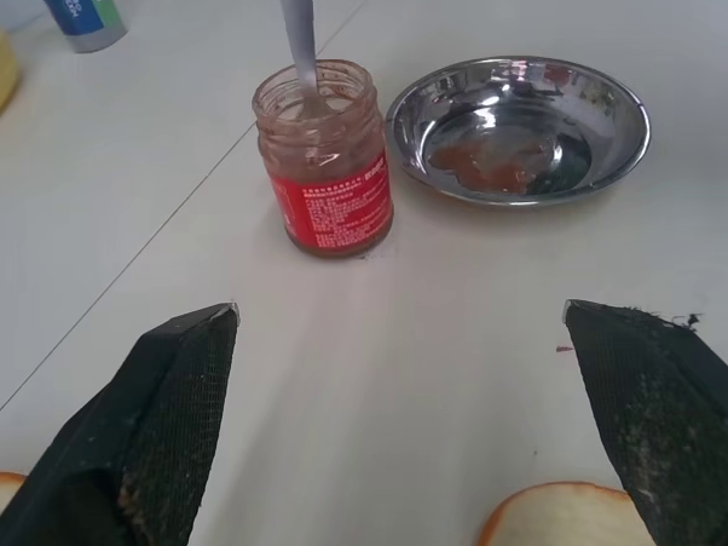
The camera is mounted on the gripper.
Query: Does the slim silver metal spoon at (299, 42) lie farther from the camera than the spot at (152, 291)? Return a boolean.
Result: false
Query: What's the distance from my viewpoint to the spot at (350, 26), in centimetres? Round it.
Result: approx. 44 cm
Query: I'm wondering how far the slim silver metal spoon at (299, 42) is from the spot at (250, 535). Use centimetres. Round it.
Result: approx. 19 cm
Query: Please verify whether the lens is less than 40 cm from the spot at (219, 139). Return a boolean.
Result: true
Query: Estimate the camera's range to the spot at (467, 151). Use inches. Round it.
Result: approx. 11 in
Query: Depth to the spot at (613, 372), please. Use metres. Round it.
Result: approx. 0.08 m
